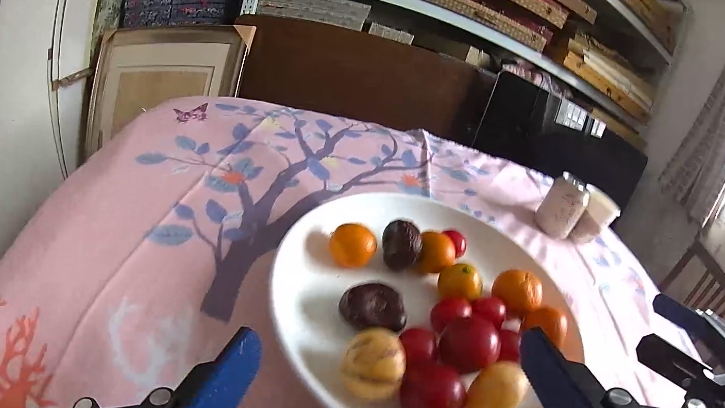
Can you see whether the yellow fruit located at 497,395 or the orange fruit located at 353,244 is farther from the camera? the orange fruit
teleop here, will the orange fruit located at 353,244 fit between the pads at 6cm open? yes
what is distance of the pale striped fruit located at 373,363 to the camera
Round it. around 16cm
